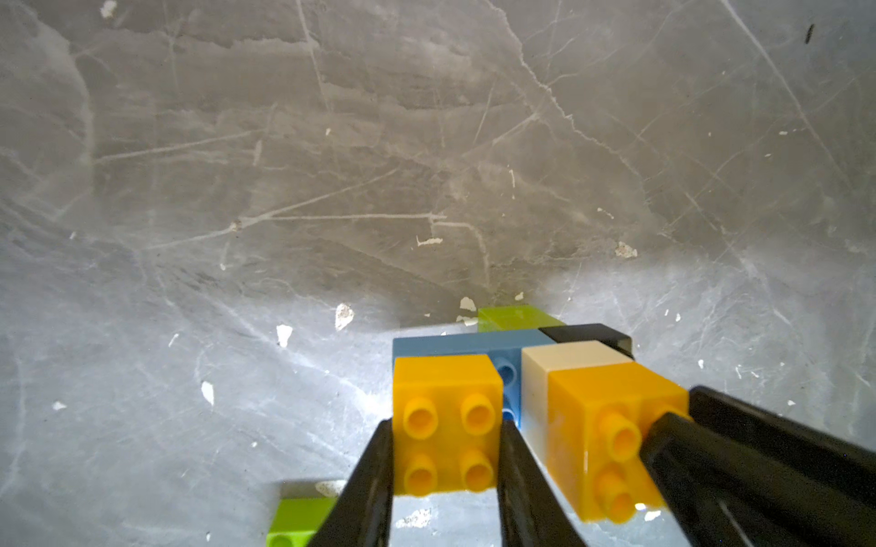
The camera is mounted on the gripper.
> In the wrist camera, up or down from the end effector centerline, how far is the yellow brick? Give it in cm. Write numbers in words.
two centimetres up
